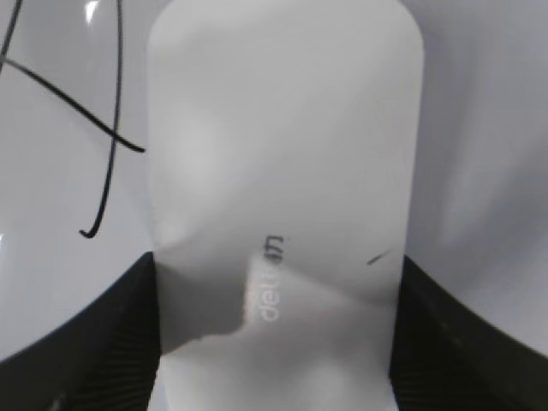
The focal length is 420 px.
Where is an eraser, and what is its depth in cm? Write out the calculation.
Pixel: (282, 154)
Endpoints: (151, 205), (408, 205)
Size in the image = 408 - 151 = 257 px
True size: about 5.9 cm
Depth = focal length * true size / size in the image = 420 * 5.9 / 257 = 9.6 cm
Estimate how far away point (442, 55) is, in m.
0.114
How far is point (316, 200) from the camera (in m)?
0.093
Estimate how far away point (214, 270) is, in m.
0.100
